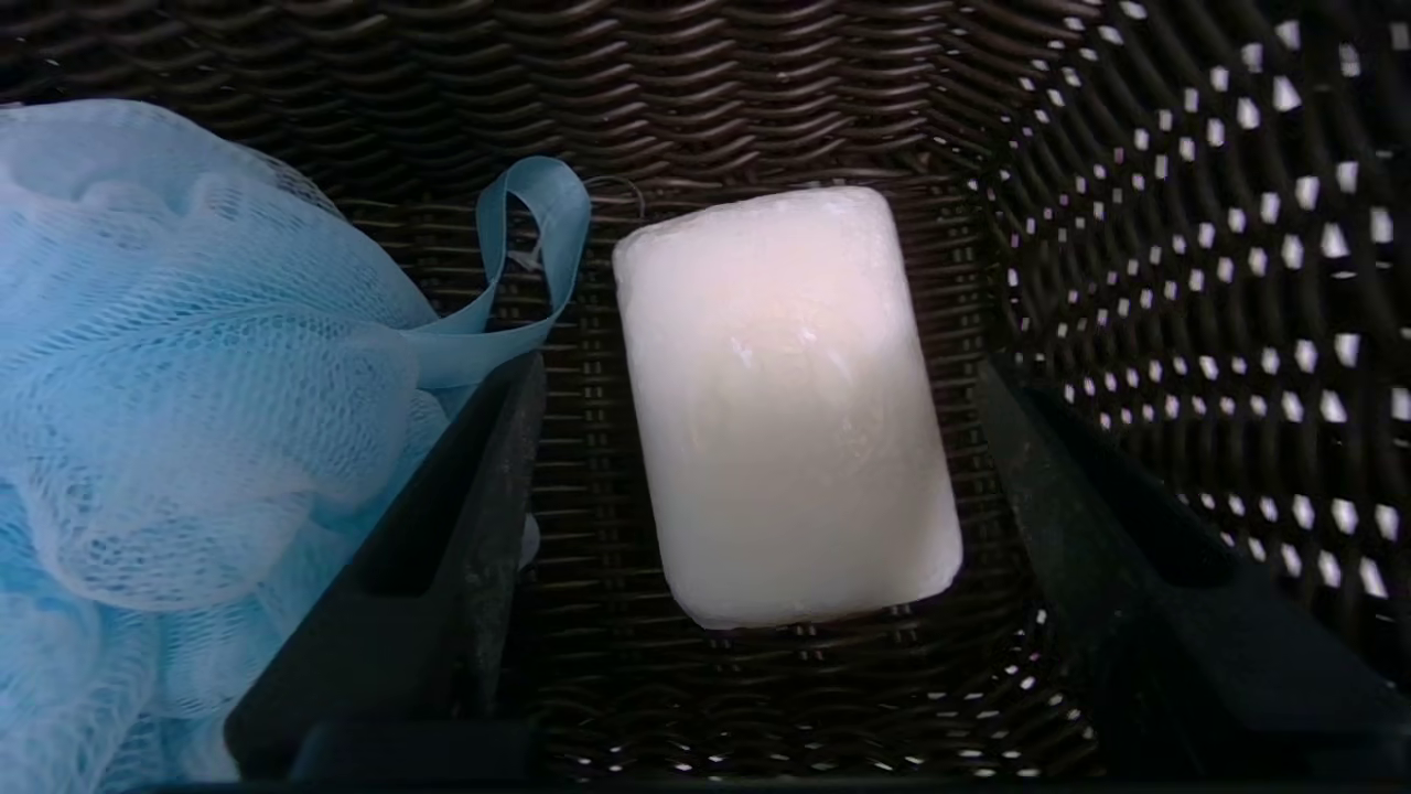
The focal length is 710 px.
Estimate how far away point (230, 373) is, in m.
0.090
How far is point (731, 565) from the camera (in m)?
0.139
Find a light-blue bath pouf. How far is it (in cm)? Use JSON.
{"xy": [176, 375], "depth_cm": 8.6}
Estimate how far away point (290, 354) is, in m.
0.096
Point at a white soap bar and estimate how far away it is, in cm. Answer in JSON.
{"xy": [788, 401], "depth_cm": 14.1}
